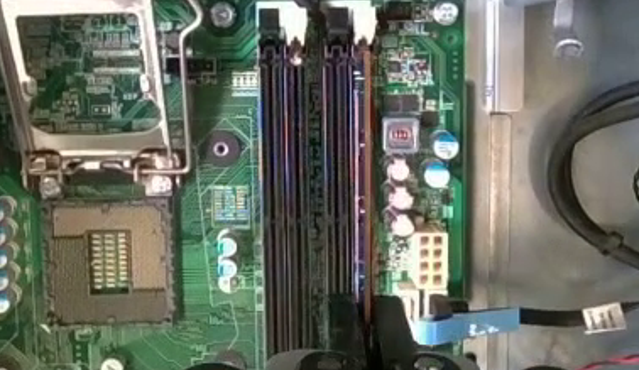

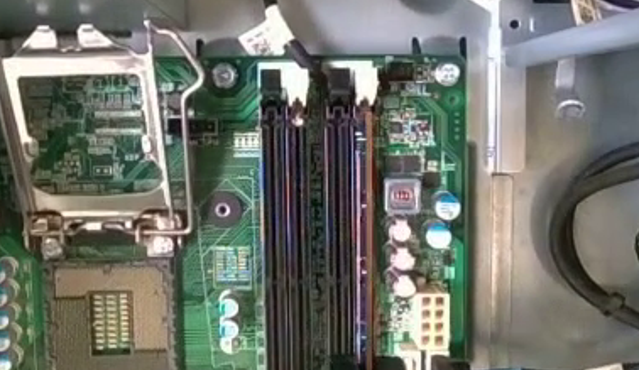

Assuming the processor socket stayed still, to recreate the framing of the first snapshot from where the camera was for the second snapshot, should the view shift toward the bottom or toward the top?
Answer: Toward the bottom.
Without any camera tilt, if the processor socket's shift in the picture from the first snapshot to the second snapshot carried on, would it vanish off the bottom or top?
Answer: Bottom.
